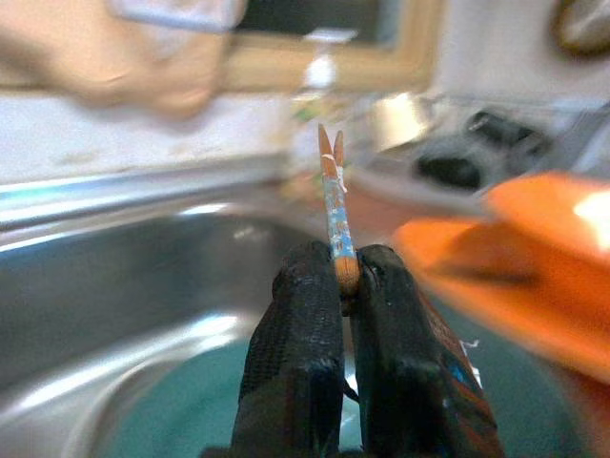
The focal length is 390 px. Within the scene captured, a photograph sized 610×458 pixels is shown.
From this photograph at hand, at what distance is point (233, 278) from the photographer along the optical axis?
42.5 cm

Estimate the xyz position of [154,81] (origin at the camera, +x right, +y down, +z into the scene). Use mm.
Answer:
(-163, -157, 406)

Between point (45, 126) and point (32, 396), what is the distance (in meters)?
0.249

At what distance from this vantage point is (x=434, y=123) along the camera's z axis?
0.536 metres

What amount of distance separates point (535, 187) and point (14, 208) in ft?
1.538

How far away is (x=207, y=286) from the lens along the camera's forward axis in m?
0.422

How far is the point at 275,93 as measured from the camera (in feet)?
1.735

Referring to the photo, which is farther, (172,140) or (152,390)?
(172,140)

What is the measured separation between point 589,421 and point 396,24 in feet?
2.375

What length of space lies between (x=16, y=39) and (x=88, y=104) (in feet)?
0.239

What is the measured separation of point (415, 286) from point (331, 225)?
3.5 centimetres

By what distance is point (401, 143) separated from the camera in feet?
1.768

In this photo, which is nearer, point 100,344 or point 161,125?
point 100,344

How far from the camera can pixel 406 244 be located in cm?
29.6

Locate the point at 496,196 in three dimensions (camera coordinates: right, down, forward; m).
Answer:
(0.146, -0.026, 0.299)

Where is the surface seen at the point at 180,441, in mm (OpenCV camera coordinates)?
(-90, 149, 269)

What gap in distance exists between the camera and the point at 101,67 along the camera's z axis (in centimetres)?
37.4

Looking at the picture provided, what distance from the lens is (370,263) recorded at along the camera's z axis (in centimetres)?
8.6

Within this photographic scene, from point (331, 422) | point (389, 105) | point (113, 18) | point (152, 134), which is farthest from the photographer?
point (389, 105)

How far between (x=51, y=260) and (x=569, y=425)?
384 millimetres

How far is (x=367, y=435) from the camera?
0.222 ft

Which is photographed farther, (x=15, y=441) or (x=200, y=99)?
(x=200, y=99)

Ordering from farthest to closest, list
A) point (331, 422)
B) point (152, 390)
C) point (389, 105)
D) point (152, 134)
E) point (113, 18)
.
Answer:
point (389, 105)
point (152, 134)
point (113, 18)
point (152, 390)
point (331, 422)
